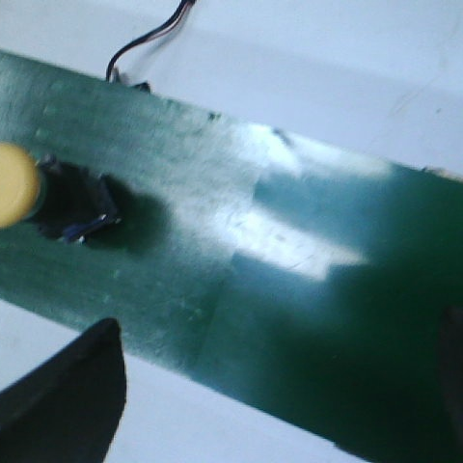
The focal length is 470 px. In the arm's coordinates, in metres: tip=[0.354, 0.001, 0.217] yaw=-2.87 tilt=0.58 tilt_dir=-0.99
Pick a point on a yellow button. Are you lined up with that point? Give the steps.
Yellow button: pixel (5, 178)
Where the gripper would land: (332, 329)
Offset right in the image ≈ -0.122 m
Offset up in the image ≈ 0.066 m
Image right, in the arm's axes = (cos(yaw), sin(yaw)) = (cos(-2.87), sin(-2.87)) = (-0.963, -0.268)
Image up, in the arm's axes = (-sin(yaw), cos(yaw)) = (0.268, -0.963)
Move = offset right × image right + offset up × image up = -0.122 × (-0.963, -0.268) + 0.066 × (0.268, -0.963) = (0.135, -0.031) m
Goal = tip + move = (0.354, 0.001) + (0.135, -0.031) = (0.489, -0.030) m
Distance to move = √(0.135² + (-0.031)²) = 0.139 m
Lined up (within 0.02 m)? 0.139 ≥ 0.02, so no
